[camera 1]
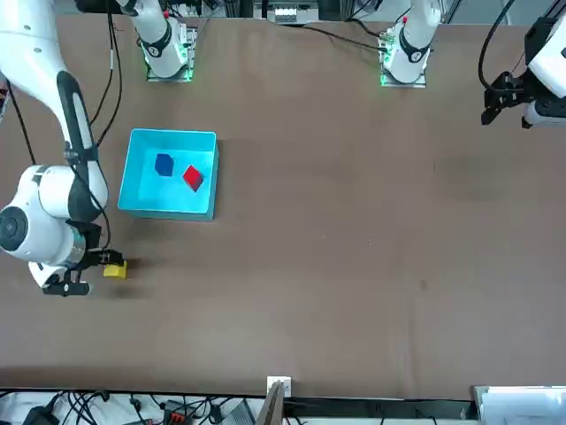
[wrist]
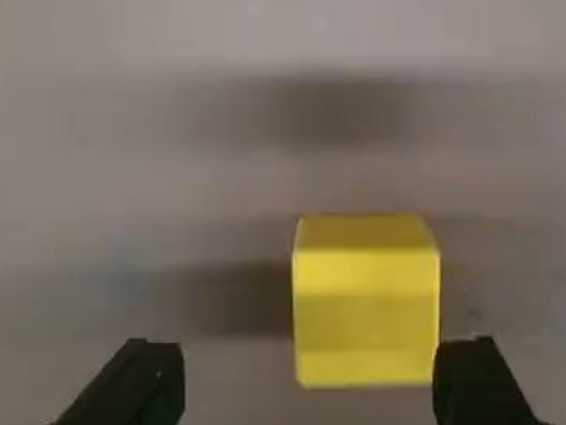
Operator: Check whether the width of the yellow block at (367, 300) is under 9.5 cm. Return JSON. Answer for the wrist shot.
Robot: {"value": true}
